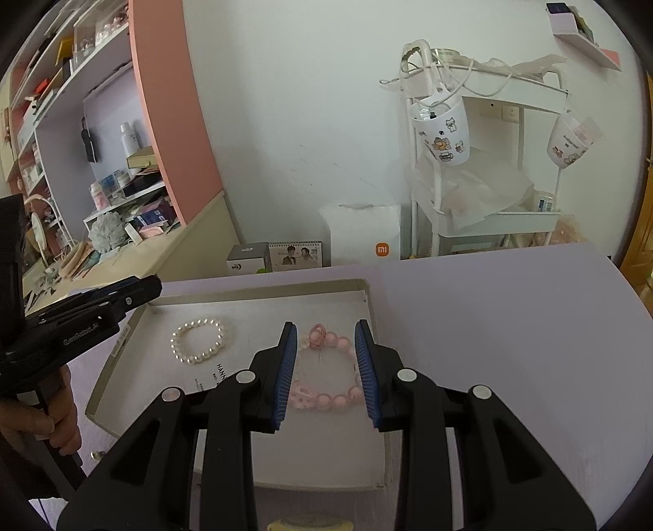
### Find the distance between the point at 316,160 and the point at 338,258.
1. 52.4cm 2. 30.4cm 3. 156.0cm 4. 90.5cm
2

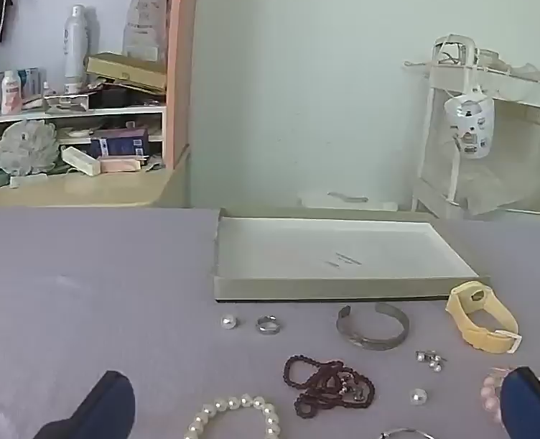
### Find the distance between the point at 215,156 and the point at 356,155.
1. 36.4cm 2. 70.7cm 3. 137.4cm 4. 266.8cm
1

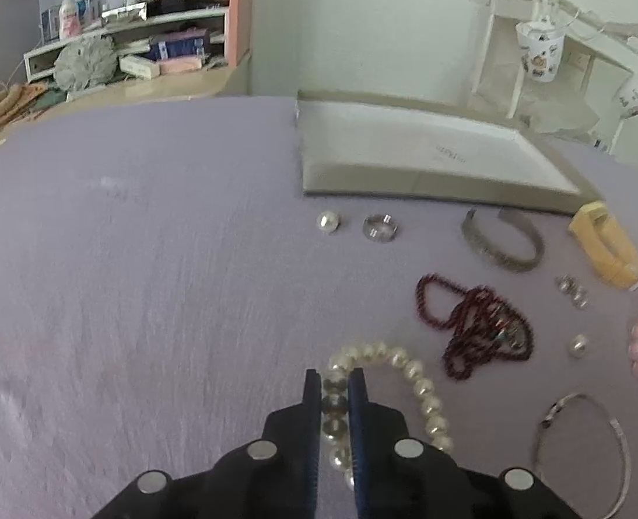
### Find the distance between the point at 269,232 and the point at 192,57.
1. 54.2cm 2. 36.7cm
1

